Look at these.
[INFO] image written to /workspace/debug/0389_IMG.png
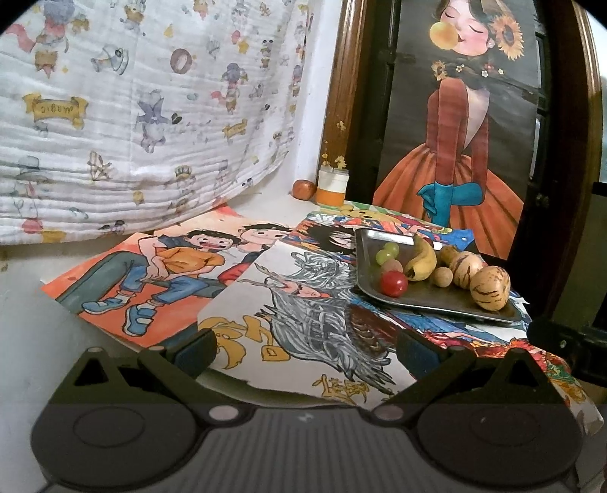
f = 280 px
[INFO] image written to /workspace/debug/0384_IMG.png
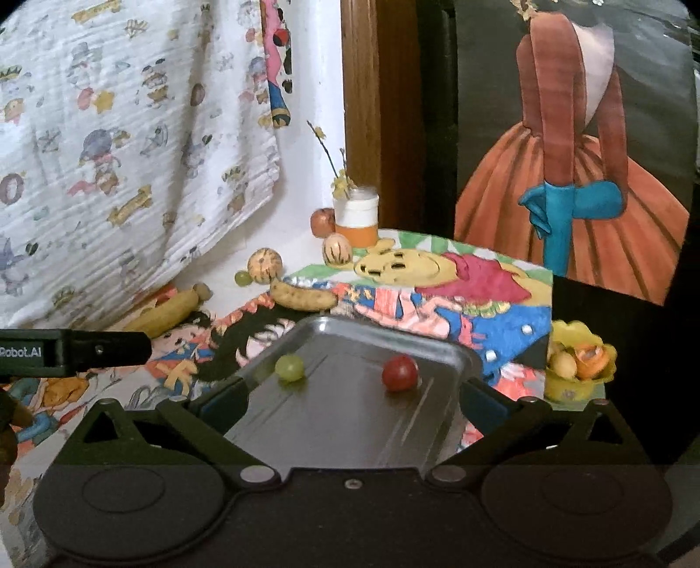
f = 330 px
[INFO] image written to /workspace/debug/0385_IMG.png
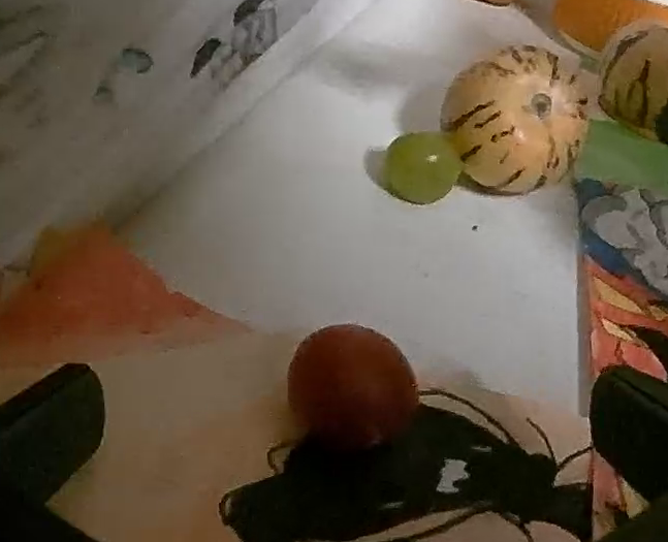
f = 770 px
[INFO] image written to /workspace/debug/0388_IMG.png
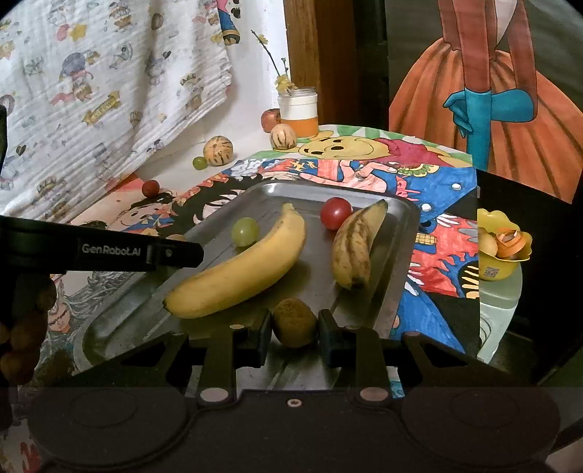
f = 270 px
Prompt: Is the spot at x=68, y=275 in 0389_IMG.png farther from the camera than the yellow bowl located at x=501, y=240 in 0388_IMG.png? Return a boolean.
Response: false

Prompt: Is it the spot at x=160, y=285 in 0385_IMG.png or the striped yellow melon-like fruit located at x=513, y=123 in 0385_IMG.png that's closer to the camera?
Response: the spot at x=160, y=285 in 0385_IMG.png

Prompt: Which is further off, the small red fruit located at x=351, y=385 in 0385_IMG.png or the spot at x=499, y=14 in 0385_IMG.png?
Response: the spot at x=499, y=14 in 0385_IMG.png

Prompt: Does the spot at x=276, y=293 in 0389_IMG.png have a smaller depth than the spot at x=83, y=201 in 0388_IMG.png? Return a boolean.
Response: true

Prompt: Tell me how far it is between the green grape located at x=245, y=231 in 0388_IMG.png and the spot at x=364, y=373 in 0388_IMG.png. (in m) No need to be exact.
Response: around 0.20m

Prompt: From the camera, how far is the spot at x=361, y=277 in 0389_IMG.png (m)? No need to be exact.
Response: around 0.29m

